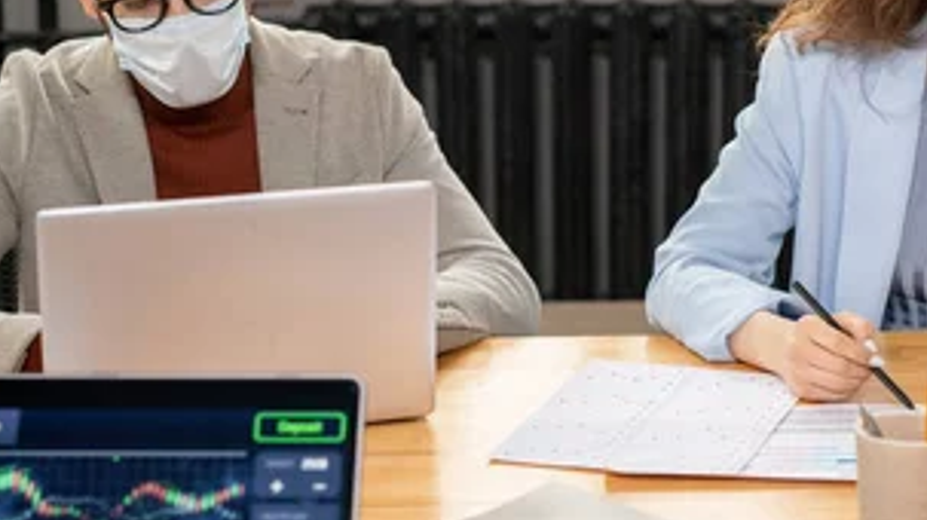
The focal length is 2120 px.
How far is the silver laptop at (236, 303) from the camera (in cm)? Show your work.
Edges: (38, 303), (436, 303)
Actual span: about 31.0 cm
Span in the image = 436 - 38 = 398 px
Depth = focal length * actual span / span in the image = 2120 * 31.0 / 398 = 165.1 cm
